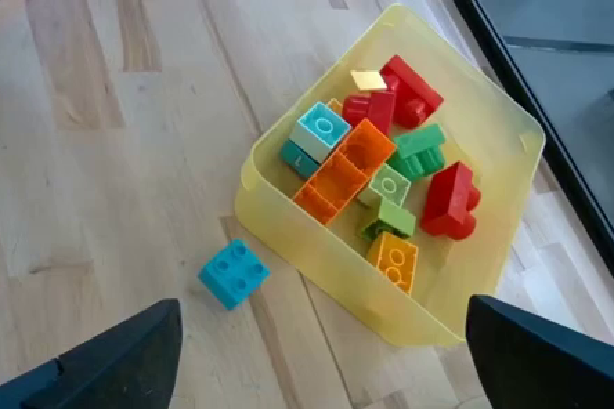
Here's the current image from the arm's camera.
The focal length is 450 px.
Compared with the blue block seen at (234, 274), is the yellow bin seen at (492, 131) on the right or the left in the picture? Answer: right
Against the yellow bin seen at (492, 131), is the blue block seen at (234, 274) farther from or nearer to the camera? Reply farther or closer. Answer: closer
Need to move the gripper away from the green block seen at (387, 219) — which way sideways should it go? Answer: left
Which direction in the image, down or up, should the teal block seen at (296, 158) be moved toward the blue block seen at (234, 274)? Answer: down
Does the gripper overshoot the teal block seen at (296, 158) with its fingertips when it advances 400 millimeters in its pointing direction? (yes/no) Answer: Yes
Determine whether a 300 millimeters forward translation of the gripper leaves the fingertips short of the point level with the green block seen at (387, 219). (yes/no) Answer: No
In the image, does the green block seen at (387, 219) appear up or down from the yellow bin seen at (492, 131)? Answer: down
